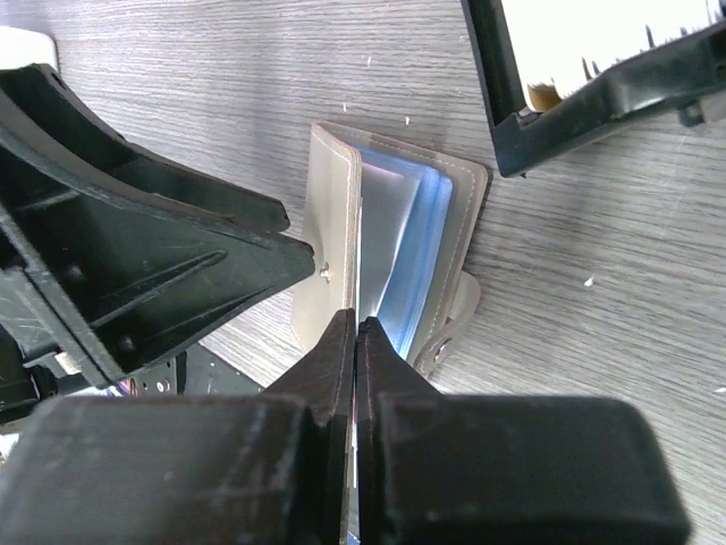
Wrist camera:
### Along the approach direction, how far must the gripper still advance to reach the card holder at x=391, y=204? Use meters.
0.045 meters

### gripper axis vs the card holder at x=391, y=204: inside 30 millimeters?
yes

